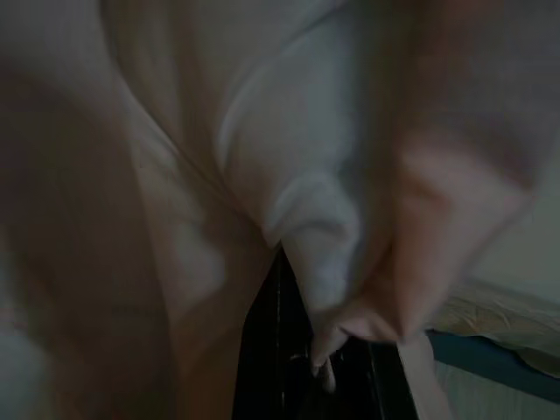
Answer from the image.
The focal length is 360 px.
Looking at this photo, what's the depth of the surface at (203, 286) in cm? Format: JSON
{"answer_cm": 10.3}
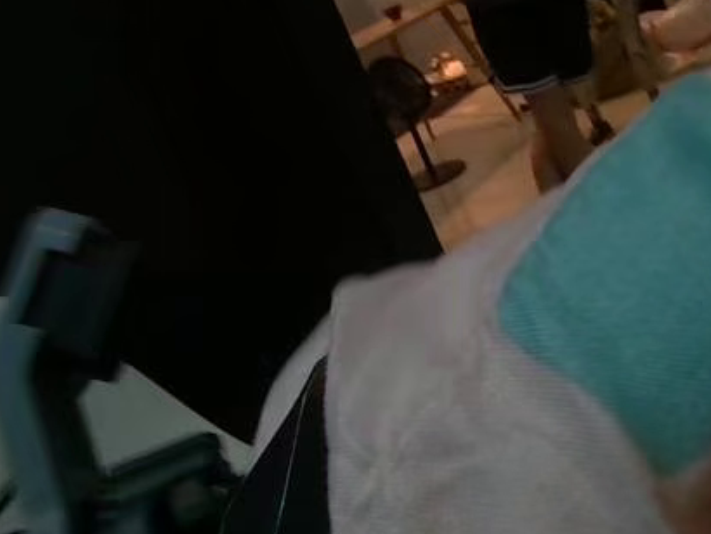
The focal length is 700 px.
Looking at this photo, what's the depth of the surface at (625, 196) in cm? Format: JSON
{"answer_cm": 6.4}
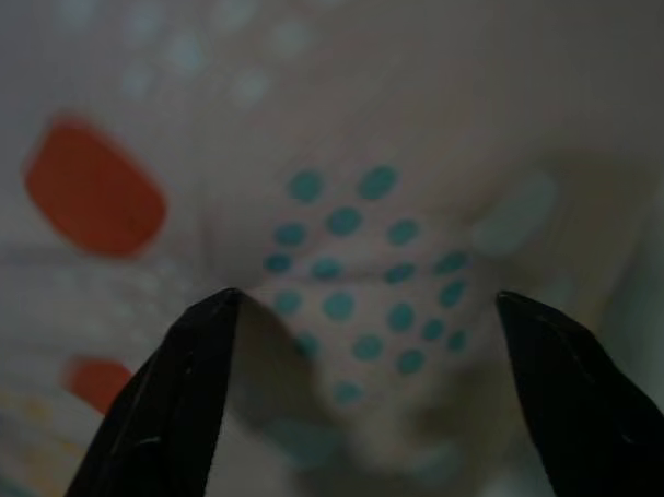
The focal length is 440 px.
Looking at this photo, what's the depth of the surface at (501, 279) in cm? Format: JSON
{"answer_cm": 10.9}
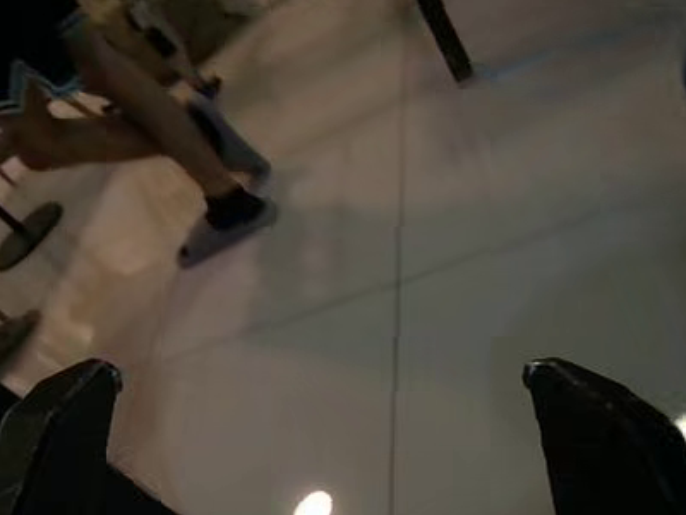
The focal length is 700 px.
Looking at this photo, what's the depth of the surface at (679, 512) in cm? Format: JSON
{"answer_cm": 7.6}
